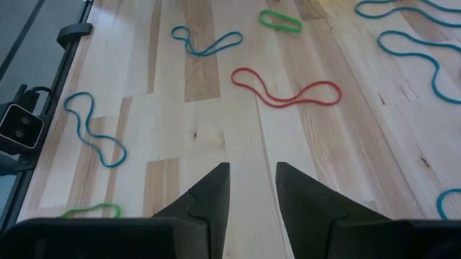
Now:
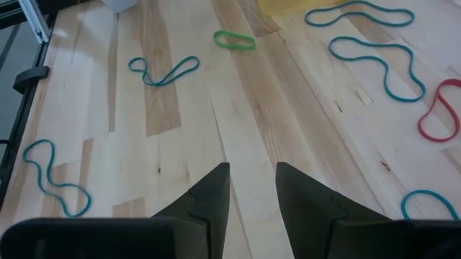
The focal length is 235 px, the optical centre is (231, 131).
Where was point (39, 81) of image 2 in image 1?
[82, 37]
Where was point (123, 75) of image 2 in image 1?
[165, 42]
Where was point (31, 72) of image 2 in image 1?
[74, 27]
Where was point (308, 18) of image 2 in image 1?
[358, 8]
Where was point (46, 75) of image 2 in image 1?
[89, 32]
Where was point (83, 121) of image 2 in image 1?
[123, 80]
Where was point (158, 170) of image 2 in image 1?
[194, 135]
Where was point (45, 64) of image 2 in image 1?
[88, 21]
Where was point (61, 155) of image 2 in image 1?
[100, 109]
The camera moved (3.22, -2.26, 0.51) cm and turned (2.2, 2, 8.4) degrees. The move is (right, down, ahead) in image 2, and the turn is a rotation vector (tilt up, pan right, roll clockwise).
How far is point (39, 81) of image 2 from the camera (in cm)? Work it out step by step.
Match in image 1: (82, 37)
Lens distortion: small
With the camera's turn undone = (82, 37) rotated by (-2.2, -2, -8.4) degrees = (61, 69)
Shift in x = 61 − 39 = 22 px
Pixels from centre = 61 − 231 = -170 px
Depth = (focal length × move right − pixels from centre × move ahead) ÷ shift = (235 × 3.22 − (-170) × 0.51) ÷ 22 = (756.7 − (-86.7)) ÷ 22 = 843.4 ÷ 22 = 38.3 cm
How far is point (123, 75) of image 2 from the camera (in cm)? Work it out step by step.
Match in image 1: (165, 42)
Lens distortion: small
With the camera's turn undone = (165, 42) rotated by (-2.2, -2, -8.4) degrees = (145, 62)
Shift in x = 145 − 123 = 22 px
Pixels from centre = 145 − 231 = -86 px
Depth = (focal length × move right − pixels from centre × move ahead) ÷ shift = (235 × 3.22 − (-86) × 0.51) ÷ 22 = (756.7 − (-43.86)) ÷ 22 = 800.56 ÷ 22 = 36.4 cm
